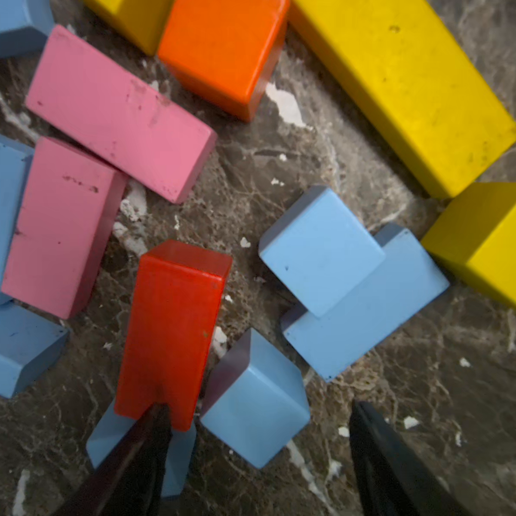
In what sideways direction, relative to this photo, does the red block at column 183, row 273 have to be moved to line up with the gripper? Right
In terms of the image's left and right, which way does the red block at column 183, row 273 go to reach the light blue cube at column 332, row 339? Right
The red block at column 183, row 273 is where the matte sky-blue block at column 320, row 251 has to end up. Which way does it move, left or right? Left
